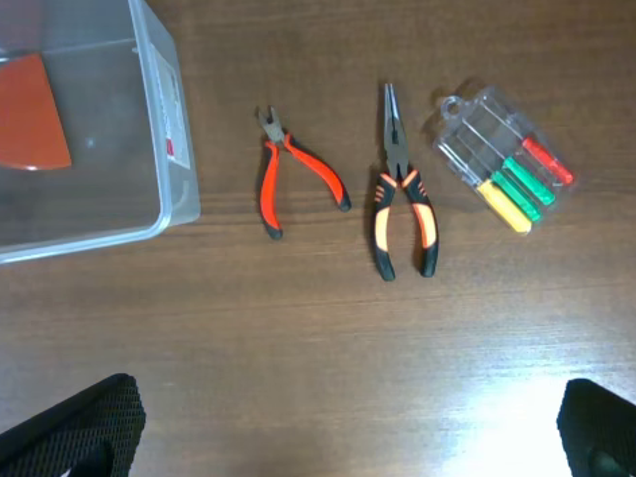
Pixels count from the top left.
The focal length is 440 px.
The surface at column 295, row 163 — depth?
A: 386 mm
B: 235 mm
A
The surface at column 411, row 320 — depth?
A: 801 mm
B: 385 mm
B
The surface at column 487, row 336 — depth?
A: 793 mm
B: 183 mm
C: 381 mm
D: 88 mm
C
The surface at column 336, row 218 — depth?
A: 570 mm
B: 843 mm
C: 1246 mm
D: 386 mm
D
